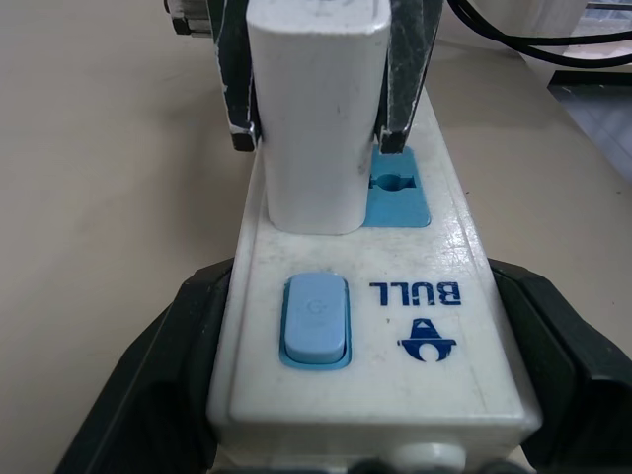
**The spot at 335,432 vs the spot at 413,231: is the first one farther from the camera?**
No.

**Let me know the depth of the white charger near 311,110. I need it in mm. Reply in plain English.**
It's about 66 mm away.

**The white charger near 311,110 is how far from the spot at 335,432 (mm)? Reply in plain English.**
Estimated: 54 mm.

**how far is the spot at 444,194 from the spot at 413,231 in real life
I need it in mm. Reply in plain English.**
Somewhere around 17 mm.

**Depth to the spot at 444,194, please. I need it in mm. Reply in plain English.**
It's about 100 mm away.

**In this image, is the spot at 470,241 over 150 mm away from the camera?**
No.

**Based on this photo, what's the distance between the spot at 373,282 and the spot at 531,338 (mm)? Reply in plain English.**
About 30 mm apart.

